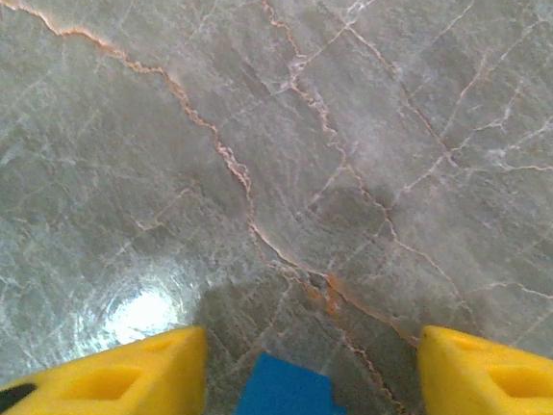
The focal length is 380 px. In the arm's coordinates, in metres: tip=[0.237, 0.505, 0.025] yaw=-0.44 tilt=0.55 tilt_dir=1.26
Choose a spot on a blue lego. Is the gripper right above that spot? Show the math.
Blue lego: pixel (285, 402)
Going straight down, the gripper lands at: (314, 340)
Offset right in the image ≈ -0.005 m
Offset up in the image ≈ -0.009 m
Image right, in the arm's axes = (cos(yaw), sin(yaw)) = (cos(-0.44), sin(-0.44)) = (0.905, -0.426)
Image up, in the arm's axes = (-sin(yaw), cos(yaw)) = (0.426, 0.905)
Move = offset right * image right + offset up * image up = -0.005 * (0.905, -0.426) + (-0.009) * (0.426, 0.905) = (-0.008, -0.006) m
Target = tip + move = (0.237, 0.505) + (-0.008, -0.006) = (0.229, 0.499) m
Length of the move = sqrt((-0.008)^2 + (-0.006)^2) = 0.010 m
Lined up (within 0.02 m)? 0.010 < 0.02, so yes
